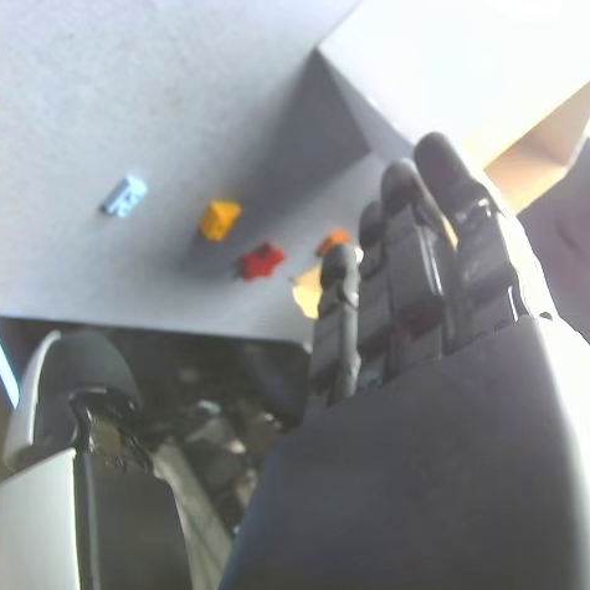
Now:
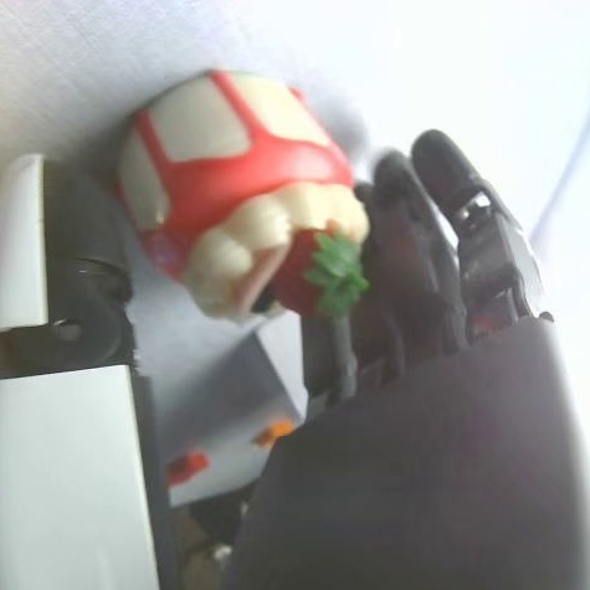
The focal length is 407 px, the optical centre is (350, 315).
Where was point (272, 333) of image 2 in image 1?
[329, 43]
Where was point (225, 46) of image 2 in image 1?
out of view
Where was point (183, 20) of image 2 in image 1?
out of view
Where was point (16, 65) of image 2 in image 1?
out of view
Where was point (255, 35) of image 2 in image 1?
out of view
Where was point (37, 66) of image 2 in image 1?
out of view
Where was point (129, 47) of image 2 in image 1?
out of view
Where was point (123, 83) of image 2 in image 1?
out of view
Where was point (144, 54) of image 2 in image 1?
out of view
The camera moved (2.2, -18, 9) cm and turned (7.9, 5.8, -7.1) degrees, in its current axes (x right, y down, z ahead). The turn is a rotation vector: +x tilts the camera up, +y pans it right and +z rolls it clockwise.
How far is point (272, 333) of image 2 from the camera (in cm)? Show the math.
Match in image 1: (329, 43)
Lens distortion: small
Without the rotation = (329, 43) rotated by (-7.9, -5.8, 7.1) degrees = (319, 113)
Shift in y = 113 − 333 = -220 px
Pixels from centre = 113 − 315 = -202 px
Depth = (focal length × move down − pixels from centre × move ahead) ÷ shift = (407 × (-18) − (-202) × 9) ÷ (-220) = (-7326 − (-1818)) ÷ (-220) = -5508 ÷ (-220) = 25.0 cm
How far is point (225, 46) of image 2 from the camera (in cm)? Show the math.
Match in image 1: out of view, so can't triangulate
Depth ≈ 10.9 cm
